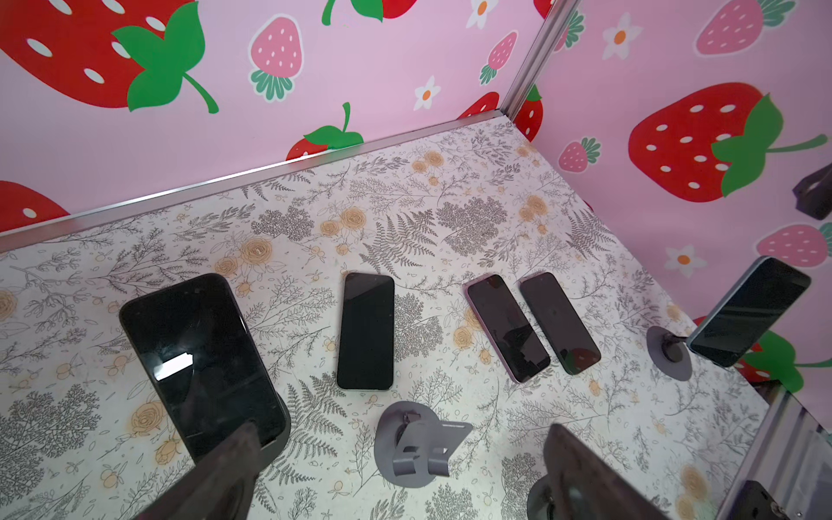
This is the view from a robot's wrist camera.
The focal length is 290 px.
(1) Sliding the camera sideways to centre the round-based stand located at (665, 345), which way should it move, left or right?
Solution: right
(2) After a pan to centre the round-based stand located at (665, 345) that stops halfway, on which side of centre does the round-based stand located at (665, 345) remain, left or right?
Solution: right
